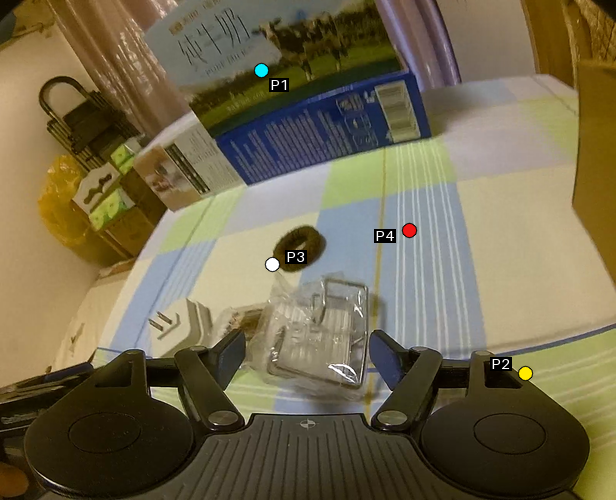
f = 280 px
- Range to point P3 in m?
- ~0.285 metres
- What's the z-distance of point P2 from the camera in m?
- ~0.124 metres
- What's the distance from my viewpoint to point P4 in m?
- ~0.234 metres
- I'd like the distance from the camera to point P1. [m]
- ~0.281 metres
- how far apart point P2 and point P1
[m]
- ~0.379 metres
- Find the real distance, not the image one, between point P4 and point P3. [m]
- ~0.135 metres
